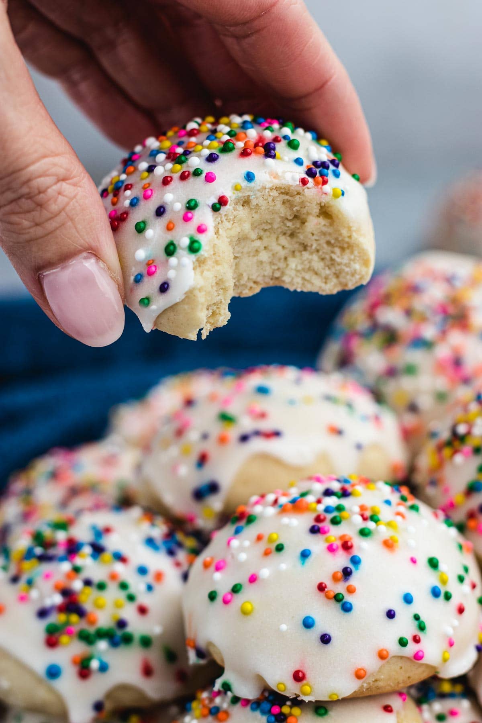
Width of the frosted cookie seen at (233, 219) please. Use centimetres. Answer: ~4.6 cm.
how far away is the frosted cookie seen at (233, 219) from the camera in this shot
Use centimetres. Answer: ~18.6 cm.
